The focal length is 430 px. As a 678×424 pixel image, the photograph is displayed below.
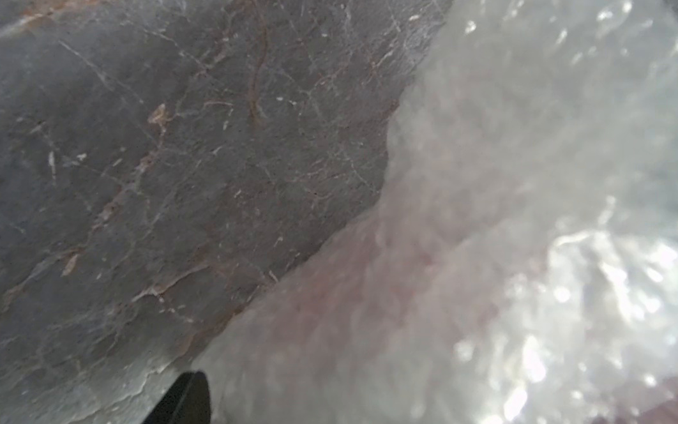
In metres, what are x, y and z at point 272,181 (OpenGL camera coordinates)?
(-0.022, 0.010, -0.138)

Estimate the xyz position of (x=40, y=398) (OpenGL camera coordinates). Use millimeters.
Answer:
(-82, -47, -118)

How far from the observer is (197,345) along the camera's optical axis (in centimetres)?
13.3

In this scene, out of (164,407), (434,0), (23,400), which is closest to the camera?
(164,407)

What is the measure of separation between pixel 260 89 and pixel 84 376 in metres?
0.094

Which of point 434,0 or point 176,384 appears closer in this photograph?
point 176,384

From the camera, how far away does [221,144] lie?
0.427 feet

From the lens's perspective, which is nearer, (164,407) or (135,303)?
(164,407)

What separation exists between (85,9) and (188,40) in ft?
0.094

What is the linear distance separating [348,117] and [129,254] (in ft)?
0.263

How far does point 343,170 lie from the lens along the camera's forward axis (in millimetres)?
147

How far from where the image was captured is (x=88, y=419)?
0.123 m

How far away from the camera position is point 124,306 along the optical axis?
12.4cm

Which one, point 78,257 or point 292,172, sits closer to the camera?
point 78,257

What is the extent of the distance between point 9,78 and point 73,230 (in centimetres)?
4.2

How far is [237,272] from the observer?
13.6 centimetres

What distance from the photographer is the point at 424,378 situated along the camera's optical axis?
6.6 cm

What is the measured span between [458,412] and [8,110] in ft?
0.409

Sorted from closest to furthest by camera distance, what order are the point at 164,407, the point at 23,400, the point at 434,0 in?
1. the point at 164,407
2. the point at 23,400
3. the point at 434,0

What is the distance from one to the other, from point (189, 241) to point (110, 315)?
0.029 metres

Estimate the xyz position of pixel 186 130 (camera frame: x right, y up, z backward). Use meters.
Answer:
(-0.046, 0.023, -0.126)

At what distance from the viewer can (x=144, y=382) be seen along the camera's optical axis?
0.420ft

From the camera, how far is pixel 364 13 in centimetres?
14.5
